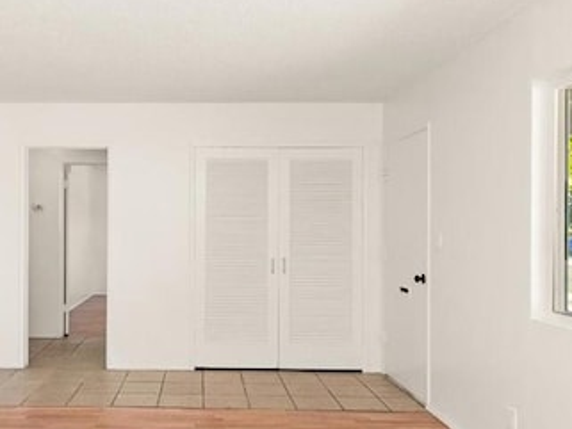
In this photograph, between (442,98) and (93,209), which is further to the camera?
(93,209)

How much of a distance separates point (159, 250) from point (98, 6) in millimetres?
2994

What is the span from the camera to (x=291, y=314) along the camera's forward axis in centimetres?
607

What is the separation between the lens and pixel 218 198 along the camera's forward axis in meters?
5.97

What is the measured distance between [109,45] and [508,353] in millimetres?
2849

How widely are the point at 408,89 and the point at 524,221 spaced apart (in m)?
2.13

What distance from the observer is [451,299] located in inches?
177

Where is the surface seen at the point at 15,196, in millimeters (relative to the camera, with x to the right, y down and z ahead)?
(-2426, -160, 5726)

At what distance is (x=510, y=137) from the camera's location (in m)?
3.72

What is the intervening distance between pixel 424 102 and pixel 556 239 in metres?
1.87

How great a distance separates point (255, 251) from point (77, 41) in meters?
2.73

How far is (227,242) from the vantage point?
5985 mm

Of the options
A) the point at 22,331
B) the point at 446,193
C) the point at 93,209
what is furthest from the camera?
the point at 93,209

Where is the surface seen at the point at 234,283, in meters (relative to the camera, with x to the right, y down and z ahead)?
(-0.47, 0.62, 6.00)

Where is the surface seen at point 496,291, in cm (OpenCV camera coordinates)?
(113, 42, 387)

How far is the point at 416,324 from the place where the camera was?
17.1 feet

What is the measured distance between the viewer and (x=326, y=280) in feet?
20.1

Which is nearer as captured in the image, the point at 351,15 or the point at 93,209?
the point at 351,15

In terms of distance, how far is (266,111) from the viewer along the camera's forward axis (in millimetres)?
6015

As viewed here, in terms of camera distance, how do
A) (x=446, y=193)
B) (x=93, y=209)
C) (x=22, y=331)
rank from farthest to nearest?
(x=93, y=209), (x=22, y=331), (x=446, y=193)

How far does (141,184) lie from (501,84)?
321 cm

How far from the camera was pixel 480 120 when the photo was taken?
4.11 meters

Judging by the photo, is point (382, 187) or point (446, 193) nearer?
point (446, 193)
